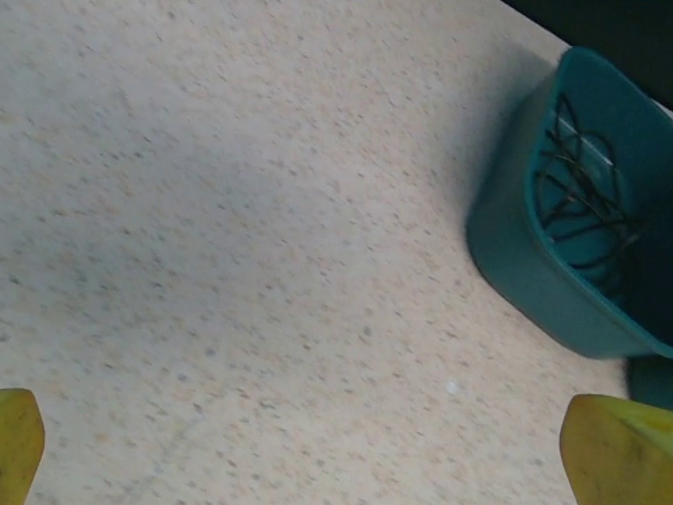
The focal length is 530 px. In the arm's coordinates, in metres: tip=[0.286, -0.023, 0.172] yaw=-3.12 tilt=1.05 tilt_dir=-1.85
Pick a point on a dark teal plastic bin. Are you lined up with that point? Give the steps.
Dark teal plastic bin: pixel (660, 317)
Spot straight below the gripper: (129, 473)
Gap right in the image ~ 0.341 m
Gap up in the image ~ 0.108 m
Image right, in the arm's axes = (cos(yaw), sin(yaw)) = (cos(-3.12), sin(-3.12)) = (-1.000, -0.022)
Image up, in the arm's axes = (-sin(yaw), cos(yaw)) = (0.022, -1.000)
Move = gap right * image right + gap up * image up = 0.341 * (-1.000, -0.022) + 0.108 * (0.022, -1.000) = (-0.339, -0.116) m
Target = tip + move = (0.286, -0.023) + (-0.339, -0.116) = (-0.053, -0.139) m
Length of the move = sqrt((-0.339)**2 + (-0.116)**2) = 0.358 m
Lined up (within 0.02 m)? 0.358 >= 0.02, so no
